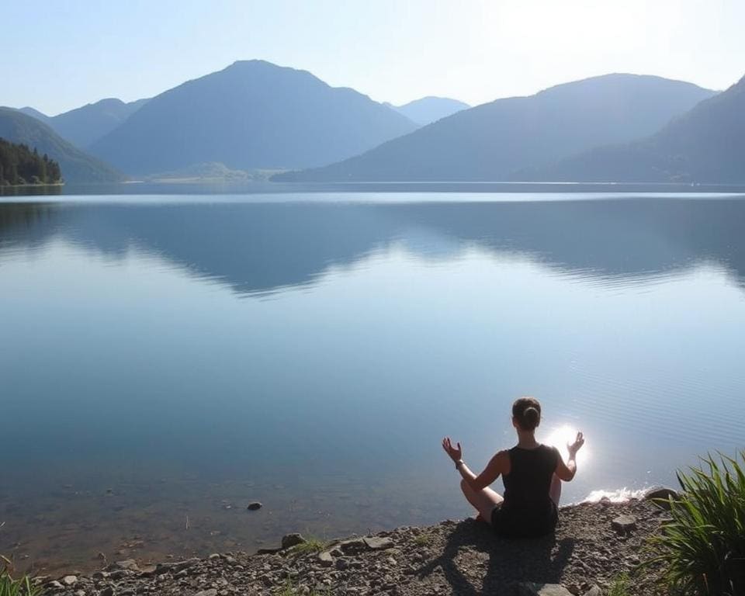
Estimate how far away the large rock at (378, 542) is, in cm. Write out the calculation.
Opposite edges: (365, 544), (394, 542)
Real size ≈ 30.0 cm
Size in pixels = √((394 - 365)² + (544 - 542)²) = 29 px
Focal length ≈ 740 px
Distance = focal length × real size / size in pixels = 740 × 30.0 / 29 = 765.5 cm
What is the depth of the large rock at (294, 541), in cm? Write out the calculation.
Opposite edges: (280, 547), (305, 539)
Real size ≈ 29.4 cm
Size in pixels = √((305 - 280)² + (547 - 539)²) = 26 px
Distance = focal length × real size / size in pixels = 740 × 29.4 / 26 = 836.8 cm
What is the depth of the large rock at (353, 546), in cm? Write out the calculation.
Opposite edges: (340, 549), (366, 544)
Real size ≈ 28.3 cm
Size in pixels = √((366 - 340)² + (549 - 544)²) = 26 px
Distance = focal length × real size / size in pixels = 740 × 28.3 / 26 = 805.5 cm
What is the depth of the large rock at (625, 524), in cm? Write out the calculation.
Opposite edges: (611, 524), (636, 524)
Real size ≈ 26.8 cm
Size in pixels = 636 - 611 = 25 px
Distance = focal length × real size / size in pixels = 740 × 26.8 / 25 = 793.3 cm
